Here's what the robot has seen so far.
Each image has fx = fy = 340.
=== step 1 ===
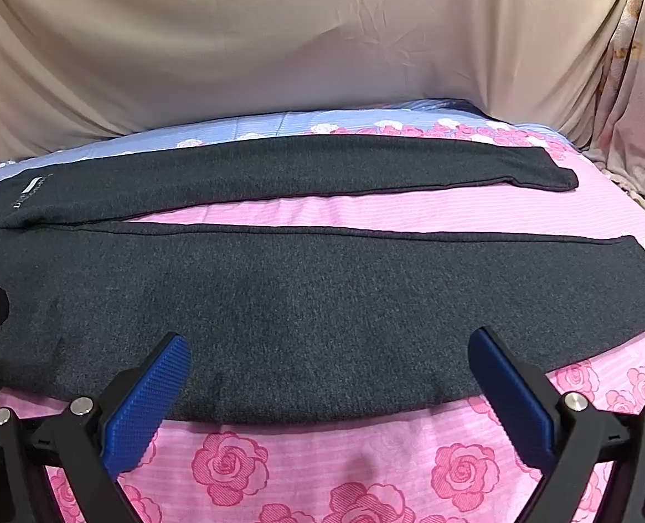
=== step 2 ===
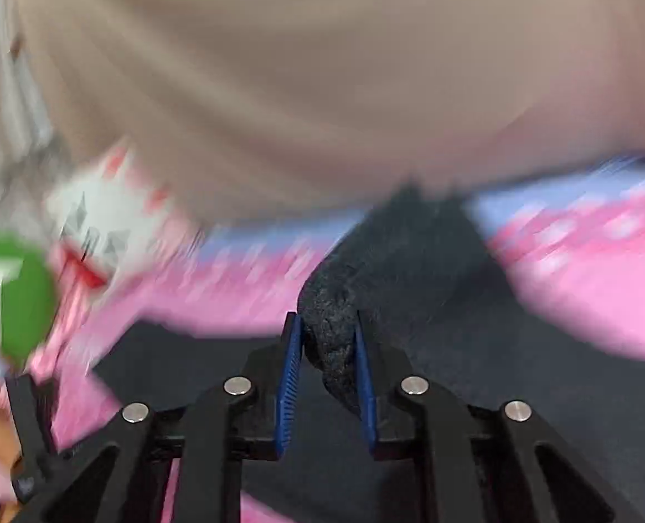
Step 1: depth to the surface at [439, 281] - 216 millimeters
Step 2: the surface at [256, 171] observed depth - 603 millimeters
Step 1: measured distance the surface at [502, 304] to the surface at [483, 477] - 114 millimeters
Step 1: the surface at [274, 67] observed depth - 409 millimeters
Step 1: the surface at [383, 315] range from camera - 196 millimeters
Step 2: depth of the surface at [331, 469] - 222 millimeters
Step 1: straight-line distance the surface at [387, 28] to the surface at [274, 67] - 170 millimeters
